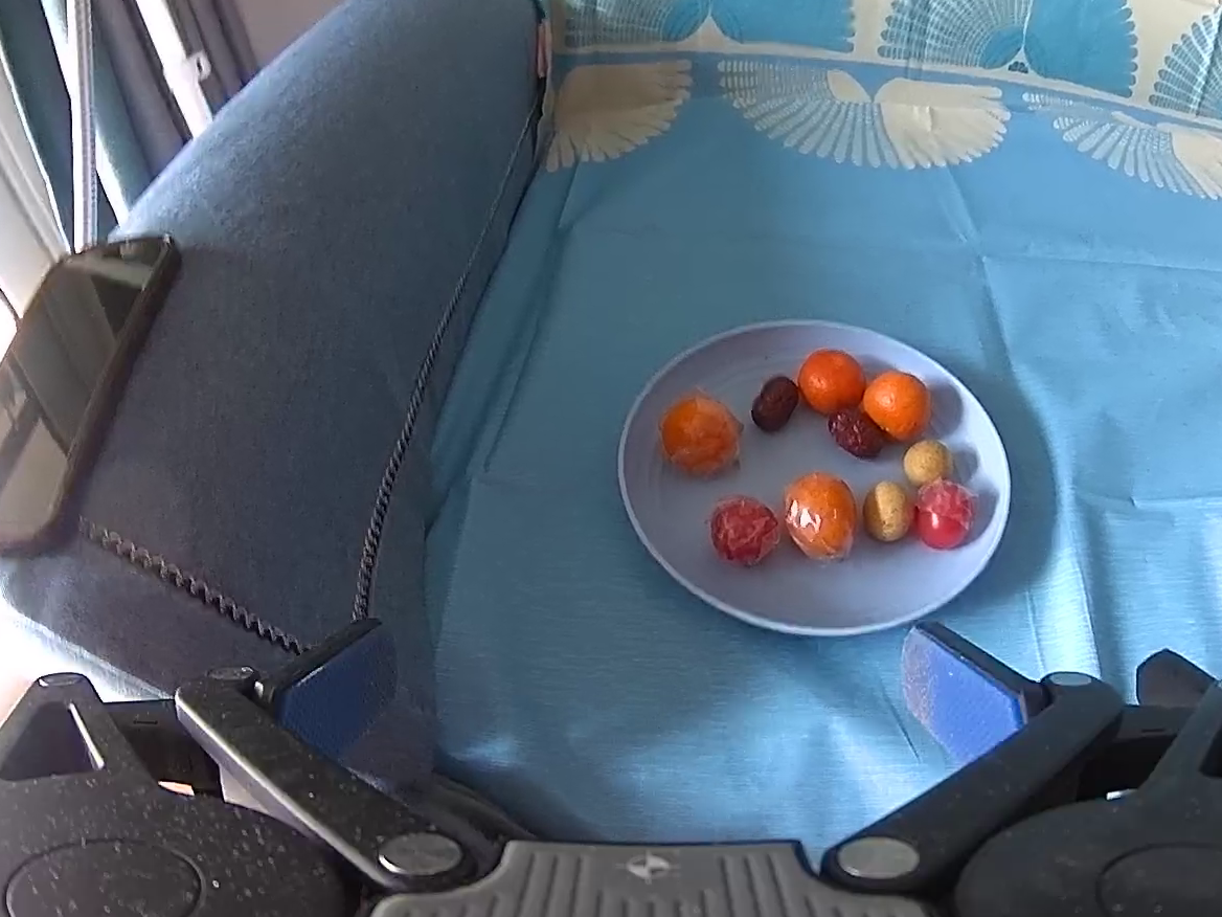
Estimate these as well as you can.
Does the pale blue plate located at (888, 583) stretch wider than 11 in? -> no
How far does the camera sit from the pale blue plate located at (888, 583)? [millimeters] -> The depth is 346 mm.
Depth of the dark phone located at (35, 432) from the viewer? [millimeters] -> The depth is 224 mm.
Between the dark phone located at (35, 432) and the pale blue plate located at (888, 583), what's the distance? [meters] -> Somewhere around 0.368 m.
